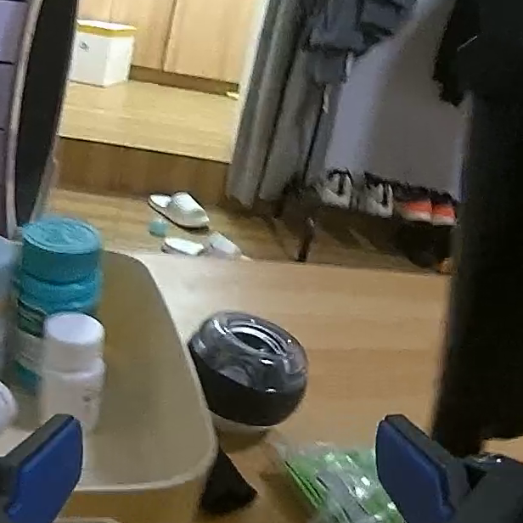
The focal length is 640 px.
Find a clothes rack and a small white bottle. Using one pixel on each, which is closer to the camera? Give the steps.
Clothes rack: pixel (303, 183), depth ~ 207.1 cm
Small white bottle: pixel (71, 341), depth ~ 29.4 cm
Comparison: 29.4 < 207.1
Answer: small white bottle
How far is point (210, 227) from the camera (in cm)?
206.6
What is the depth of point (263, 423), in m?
0.319
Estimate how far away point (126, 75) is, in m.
3.423
